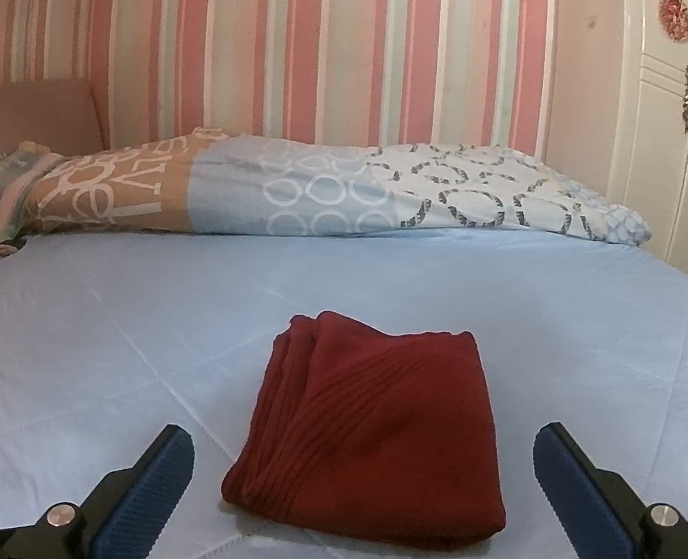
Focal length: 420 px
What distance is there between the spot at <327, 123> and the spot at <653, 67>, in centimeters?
141.8

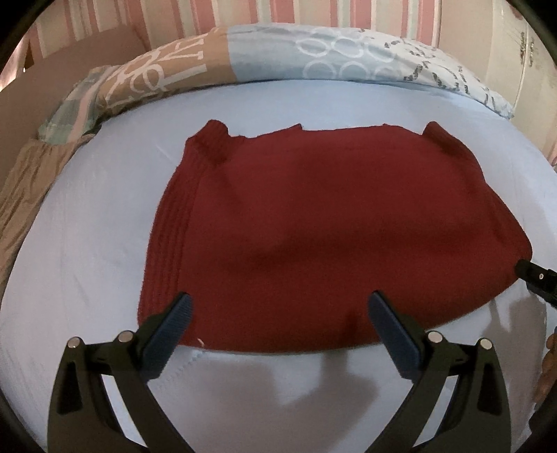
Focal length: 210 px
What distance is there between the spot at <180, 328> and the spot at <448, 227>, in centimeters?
23.1

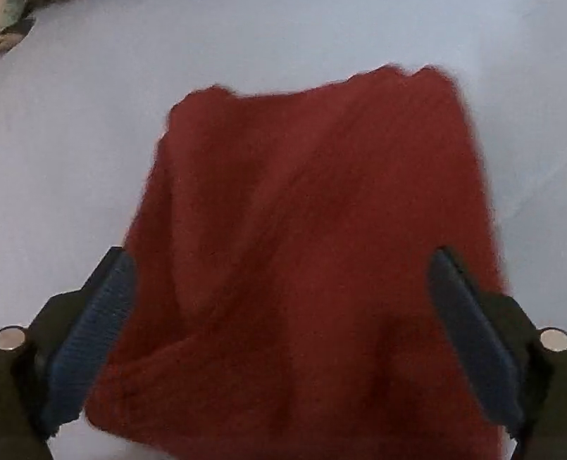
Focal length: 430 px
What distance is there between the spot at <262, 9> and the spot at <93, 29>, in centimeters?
30.4

